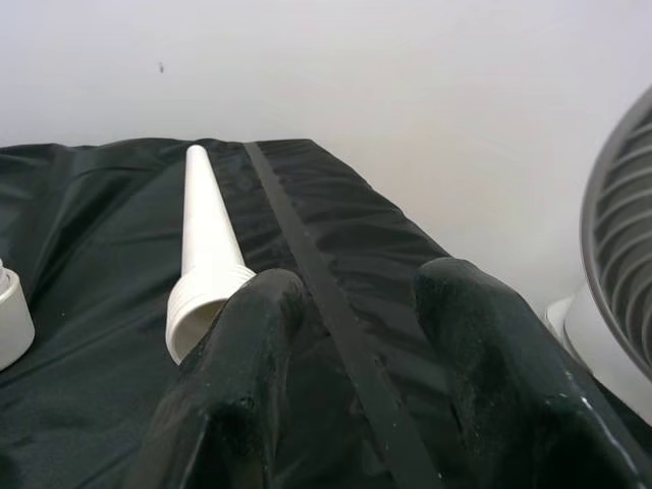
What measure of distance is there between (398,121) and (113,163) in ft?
1.24

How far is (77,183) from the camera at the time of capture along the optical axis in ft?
1.21

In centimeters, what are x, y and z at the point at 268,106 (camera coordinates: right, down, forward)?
(-7.6, -17.7, 55.2)

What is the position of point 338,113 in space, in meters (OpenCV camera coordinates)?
(0.019, -0.174, 0.575)

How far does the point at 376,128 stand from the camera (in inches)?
23.46

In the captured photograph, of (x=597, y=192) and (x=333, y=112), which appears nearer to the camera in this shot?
(x=597, y=192)

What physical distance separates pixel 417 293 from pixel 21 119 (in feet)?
1.91

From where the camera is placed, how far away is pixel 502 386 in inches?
2.46

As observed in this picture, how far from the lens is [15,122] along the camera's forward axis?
0.50 meters

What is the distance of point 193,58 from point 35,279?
0.35 m

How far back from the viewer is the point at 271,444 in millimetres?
66

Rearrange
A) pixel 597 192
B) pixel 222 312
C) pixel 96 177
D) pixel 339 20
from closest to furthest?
pixel 222 312 → pixel 597 192 → pixel 96 177 → pixel 339 20

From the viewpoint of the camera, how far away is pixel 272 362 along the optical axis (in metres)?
0.07

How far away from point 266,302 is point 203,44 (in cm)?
52.0

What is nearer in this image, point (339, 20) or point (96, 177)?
point (96, 177)

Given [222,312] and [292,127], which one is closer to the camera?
[222,312]

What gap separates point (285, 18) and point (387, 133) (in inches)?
8.09

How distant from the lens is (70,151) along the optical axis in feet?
1.50

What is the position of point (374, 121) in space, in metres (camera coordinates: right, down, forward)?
(0.070, -0.167, 0.590)

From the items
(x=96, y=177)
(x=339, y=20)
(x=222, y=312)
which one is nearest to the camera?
(x=222, y=312)

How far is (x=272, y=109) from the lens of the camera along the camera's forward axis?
0.56 metres

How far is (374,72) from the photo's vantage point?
56.2 centimetres

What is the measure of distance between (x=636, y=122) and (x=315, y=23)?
42.1 centimetres
